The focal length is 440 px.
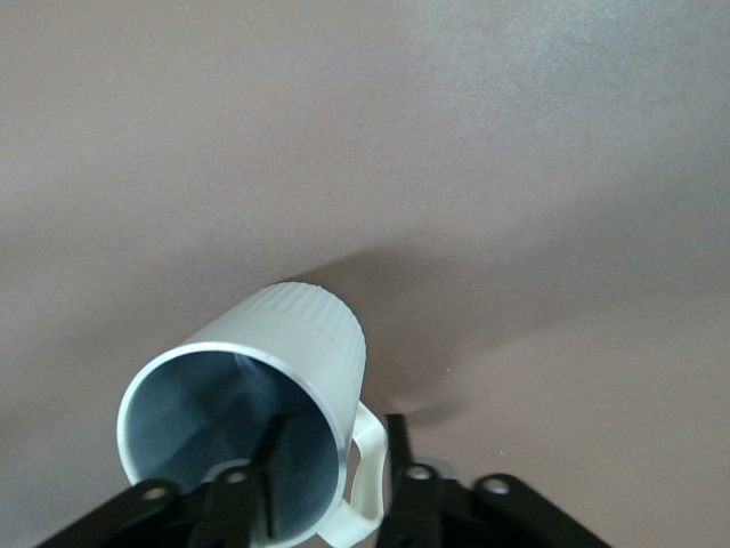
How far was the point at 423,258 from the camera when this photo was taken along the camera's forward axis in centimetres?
22.2

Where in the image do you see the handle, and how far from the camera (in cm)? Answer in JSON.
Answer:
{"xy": [367, 457], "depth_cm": 21.4}

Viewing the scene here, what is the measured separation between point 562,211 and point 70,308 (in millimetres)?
269

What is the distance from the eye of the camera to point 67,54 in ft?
0.71

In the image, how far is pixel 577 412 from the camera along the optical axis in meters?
0.23

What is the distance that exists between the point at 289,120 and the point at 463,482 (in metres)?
0.21

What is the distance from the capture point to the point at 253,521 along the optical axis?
0.10 meters

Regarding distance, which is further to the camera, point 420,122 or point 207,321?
point 207,321

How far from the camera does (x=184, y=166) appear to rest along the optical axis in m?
0.22

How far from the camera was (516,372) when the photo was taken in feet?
0.76

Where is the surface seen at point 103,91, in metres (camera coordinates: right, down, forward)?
(-0.132, -0.092, 0.218)

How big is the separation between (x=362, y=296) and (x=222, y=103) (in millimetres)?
118

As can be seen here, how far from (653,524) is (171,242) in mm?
306

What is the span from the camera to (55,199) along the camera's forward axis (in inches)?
9.17

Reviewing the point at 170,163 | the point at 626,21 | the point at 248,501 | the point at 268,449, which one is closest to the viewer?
the point at 248,501

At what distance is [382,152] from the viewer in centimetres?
21.3

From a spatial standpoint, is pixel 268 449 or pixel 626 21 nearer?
pixel 268 449

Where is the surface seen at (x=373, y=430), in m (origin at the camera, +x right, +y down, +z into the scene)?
(0.003, 0.077, 0.220)

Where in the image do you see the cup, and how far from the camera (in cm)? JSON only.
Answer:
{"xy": [292, 343], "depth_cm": 16.0}
